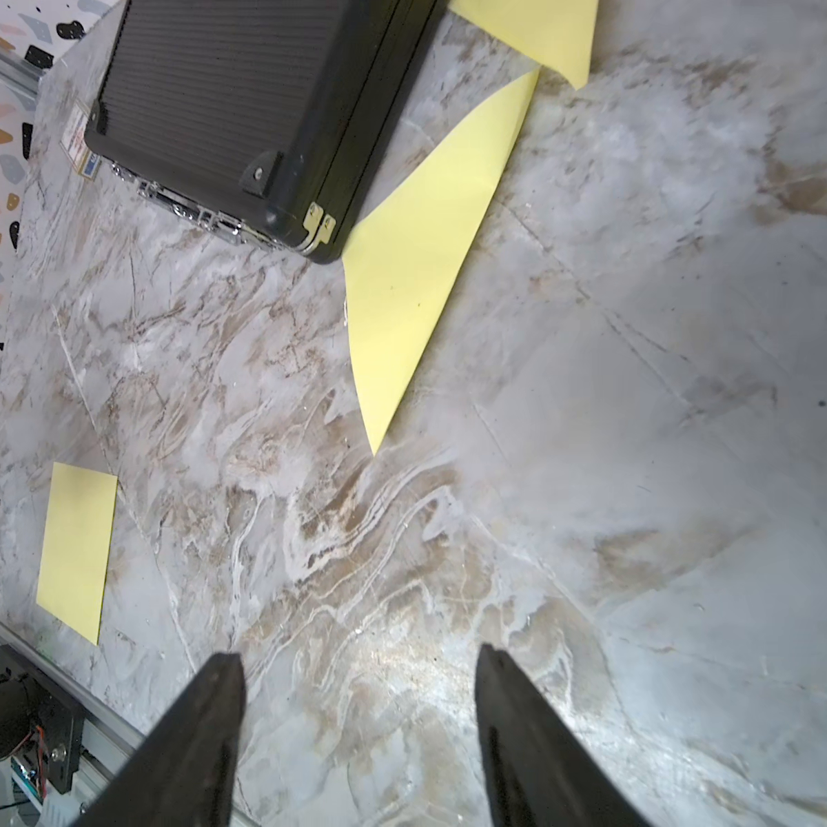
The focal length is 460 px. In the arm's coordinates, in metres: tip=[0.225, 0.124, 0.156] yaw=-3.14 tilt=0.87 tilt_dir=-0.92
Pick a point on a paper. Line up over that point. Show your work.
Paper: at (409, 242)
Where the gripper would land: (551, 585)
Error right in the picture ≈ -0.062 m
Error up in the picture ≈ 0.169 m
Picture right, in the arm's axes = (cos(yaw), sin(yaw)) = (cos(-3.14), sin(-3.14)) = (-1.000, -0.002)
Picture up, in the arm's axes = (-sin(yaw), cos(yaw)) = (0.002, -1.000)
Move = error right * picture right + error up * picture up = -0.062 * (-1.000, -0.002) + 0.169 * (0.002, -1.000) = (0.062, -0.169) m
Goal = tip + move = (0.225, 0.124) + (0.062, -0.169) = (0.287, -0.045) m
Length of the move = sqrt(0.062^2 + (-0.169)^2) = 0.180 m
Lined up before moving (within 0.02 m)? 0.180 >= 0.02, so no
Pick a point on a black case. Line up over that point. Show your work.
Black case: at (253, 96)
Where the gripper would land: (551, 585)
Error right in the picture ≈ -0.134 m
Error up in the picture ≈ 0.255 m
Picture right, in the arm's axes = (cos(yaw), sin(yaw)) = (cos(-3.14), sin(-3.14)) = (-1.000, -0.002)
Picture up, in the arm's axes = (-sin(yaw), cos(yaw)) = (0.002, -1.000)
Move = error right * picture right + error up * picture up = -0.134 * (-1.000, -0.002) + 0.255 * (0.002, -1.000) = (0.135, -0.255) m
Goal = tip + move = (0.225, 0.124) + (0.135, -0.255) = (0.360, -0.131) m
Length of the move = sqrt(0.135^2 + (-0.255)^2) = 0.289 m
Lined up before moving (within 0.02 m)? 0.289 >= 0.02, so no
